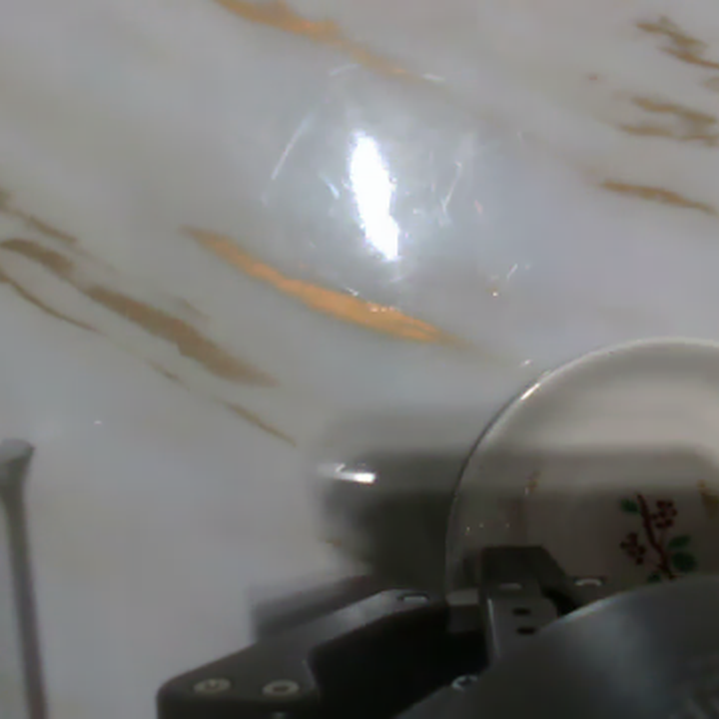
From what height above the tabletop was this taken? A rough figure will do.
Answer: The camera is at 9 inches.
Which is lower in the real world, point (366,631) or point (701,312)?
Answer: Point (701,312) is lower.
